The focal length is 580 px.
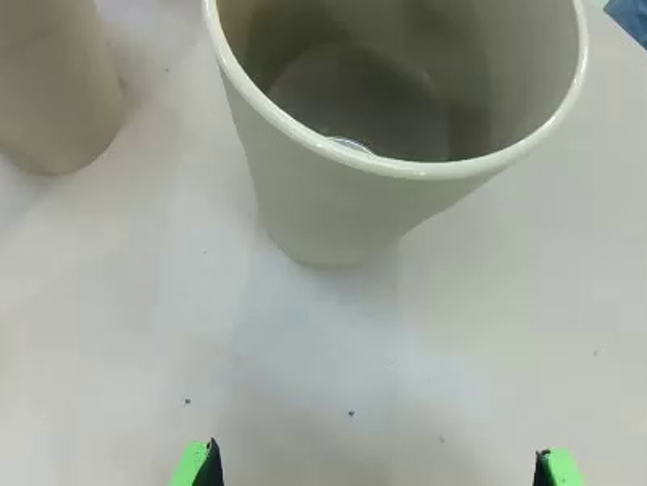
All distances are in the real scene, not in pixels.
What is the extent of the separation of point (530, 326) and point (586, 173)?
9.0 cm

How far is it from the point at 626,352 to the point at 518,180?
0.349 feet

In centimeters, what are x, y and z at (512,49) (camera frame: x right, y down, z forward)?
(5.2, -5.4, 14.9)

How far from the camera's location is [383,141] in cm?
27.0

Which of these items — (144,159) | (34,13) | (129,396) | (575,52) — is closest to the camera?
(575,52)

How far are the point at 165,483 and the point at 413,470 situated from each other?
112 mm

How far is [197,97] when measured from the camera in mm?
273

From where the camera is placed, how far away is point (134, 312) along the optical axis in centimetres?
24.9

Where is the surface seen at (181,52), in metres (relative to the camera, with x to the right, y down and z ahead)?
(-0.072, -0.098, 0.278)

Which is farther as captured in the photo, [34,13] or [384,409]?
[384,409]

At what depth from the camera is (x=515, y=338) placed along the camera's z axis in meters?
0.262

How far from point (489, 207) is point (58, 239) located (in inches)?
8.18

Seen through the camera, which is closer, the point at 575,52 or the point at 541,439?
the point at 575,52

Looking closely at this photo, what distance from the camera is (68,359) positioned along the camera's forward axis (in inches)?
9.48

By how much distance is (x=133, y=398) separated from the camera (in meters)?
0.240

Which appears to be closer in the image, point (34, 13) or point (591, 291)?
point (34, 13)

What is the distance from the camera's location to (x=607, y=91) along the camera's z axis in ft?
0.977

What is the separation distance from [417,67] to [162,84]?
0.444ft

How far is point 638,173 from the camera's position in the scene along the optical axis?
0.947 feet

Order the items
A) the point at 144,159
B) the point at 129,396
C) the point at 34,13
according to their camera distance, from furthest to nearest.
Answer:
the point at 144,159
the point at 129,396
the point at 34,13

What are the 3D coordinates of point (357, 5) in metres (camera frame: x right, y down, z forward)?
(0.011, -0.078, 0.177)

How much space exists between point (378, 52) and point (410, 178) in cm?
11.7

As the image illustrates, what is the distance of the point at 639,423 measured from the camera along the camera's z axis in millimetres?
258
